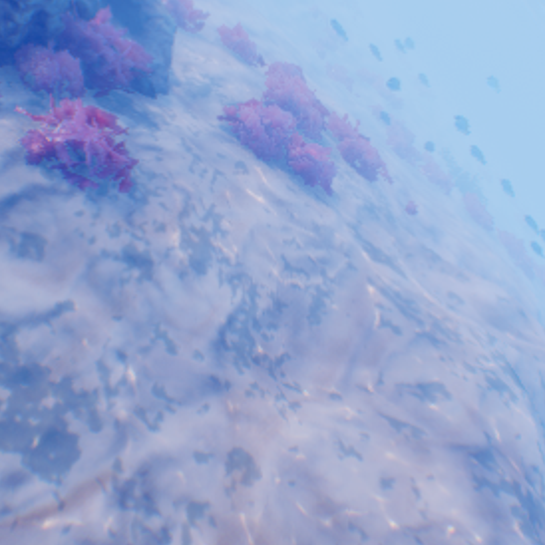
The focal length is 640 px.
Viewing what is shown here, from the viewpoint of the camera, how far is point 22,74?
8.51 meters

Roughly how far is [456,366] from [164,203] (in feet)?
16.0

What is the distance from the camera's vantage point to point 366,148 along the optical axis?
16.0 metres

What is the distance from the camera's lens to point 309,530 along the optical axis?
681 centimetres

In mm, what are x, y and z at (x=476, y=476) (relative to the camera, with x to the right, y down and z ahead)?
(2380, 2242, 8047)

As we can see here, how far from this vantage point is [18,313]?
6.67 metres

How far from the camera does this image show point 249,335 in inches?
345

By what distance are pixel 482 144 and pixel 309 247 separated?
2542 inches

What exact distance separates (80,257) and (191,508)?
9.39ft

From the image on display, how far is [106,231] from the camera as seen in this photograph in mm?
7775

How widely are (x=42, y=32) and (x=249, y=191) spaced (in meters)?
4.03

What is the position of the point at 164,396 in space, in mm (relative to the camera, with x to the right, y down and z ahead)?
(-1154, 1228, 7294)

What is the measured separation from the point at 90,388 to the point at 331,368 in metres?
3.46

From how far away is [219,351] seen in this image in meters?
8.32

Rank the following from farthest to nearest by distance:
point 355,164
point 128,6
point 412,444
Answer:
1. point 355,164
2. point 128,6
3. point 412,444

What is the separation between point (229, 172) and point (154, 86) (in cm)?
238

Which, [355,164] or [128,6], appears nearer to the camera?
[128,6]

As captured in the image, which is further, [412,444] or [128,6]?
[128,6]

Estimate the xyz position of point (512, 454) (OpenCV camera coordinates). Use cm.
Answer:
(319, 228, 911)

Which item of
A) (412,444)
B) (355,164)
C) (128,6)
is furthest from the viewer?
(355,164)

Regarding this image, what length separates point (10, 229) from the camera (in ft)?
23.0

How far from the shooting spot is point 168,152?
950cm
